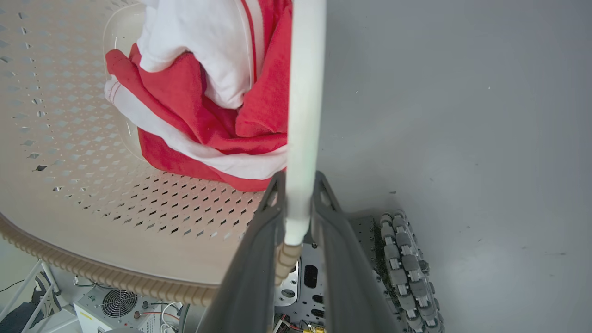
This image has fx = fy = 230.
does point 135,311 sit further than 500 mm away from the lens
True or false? true
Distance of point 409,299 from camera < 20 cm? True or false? false
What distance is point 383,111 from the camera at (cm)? Point 383,111 appears at a camera distance of 39.1 cm.
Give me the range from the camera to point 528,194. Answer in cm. Point 528,194 lies at roughly 37.1 cm from the camera.
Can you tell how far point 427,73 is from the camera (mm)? Relative to the camera, point 427,73 sits at a depth of 352 mm.
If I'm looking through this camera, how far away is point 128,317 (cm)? Point 128,317 lies at roughly 64.0 cm from the camera.
